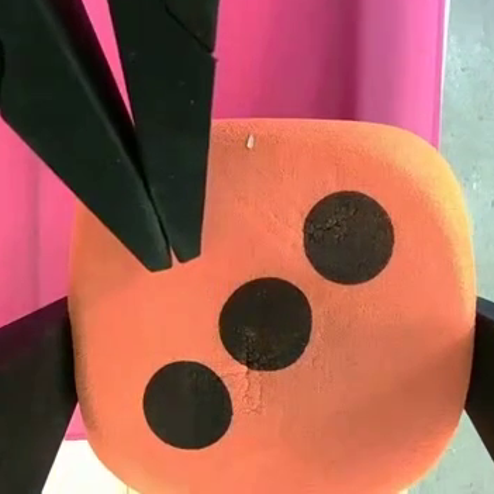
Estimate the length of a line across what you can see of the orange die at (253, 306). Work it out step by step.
Physical size ≈ 7.4 cm
Edge pixels: (71, 306), (473, 306)
Size in the image = 473 − 71 = 402 px
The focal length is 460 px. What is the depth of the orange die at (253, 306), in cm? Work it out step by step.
Distance = focal length × physical size ÷ size in the image = 460 × 7.4 ÷ 402 = 8.5 cm
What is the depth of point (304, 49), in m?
0.20
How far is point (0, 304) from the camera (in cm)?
19.4
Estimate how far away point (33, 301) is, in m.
0.20
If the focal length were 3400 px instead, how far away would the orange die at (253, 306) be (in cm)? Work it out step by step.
Distance = focal length × physical size ÷ size in the image = 3400 × 7.4 ÷ 402 = 62.6 cm
